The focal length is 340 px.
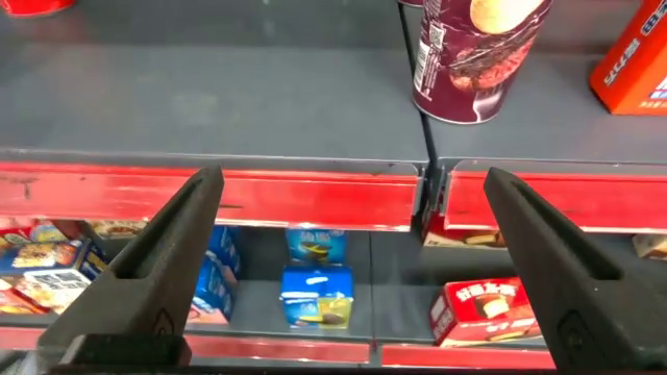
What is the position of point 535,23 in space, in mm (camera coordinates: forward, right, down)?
(191, 117, -94)

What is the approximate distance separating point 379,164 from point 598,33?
0.894ft

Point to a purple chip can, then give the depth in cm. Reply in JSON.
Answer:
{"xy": [470, 52], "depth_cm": 20.5}

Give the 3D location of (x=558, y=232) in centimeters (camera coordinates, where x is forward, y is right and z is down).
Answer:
(9.1, 6.1, 1.2)

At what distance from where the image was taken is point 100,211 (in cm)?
24.6

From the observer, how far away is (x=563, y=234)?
0.09 metres

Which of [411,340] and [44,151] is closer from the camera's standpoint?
[44,151]

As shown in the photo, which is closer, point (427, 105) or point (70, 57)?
point (427, 105)

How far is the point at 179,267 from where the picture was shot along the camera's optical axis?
0.285 feet

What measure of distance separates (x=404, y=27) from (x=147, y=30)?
0.26 meters

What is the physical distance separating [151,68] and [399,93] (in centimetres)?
21.6

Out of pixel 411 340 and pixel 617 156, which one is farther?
pixel 411 340

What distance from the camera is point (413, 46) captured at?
1.036 feet

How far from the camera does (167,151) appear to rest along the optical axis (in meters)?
0.23

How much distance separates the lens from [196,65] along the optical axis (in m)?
0.30

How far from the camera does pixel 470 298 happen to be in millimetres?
478

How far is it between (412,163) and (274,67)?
0.15 meters

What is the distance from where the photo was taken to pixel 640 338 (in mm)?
63
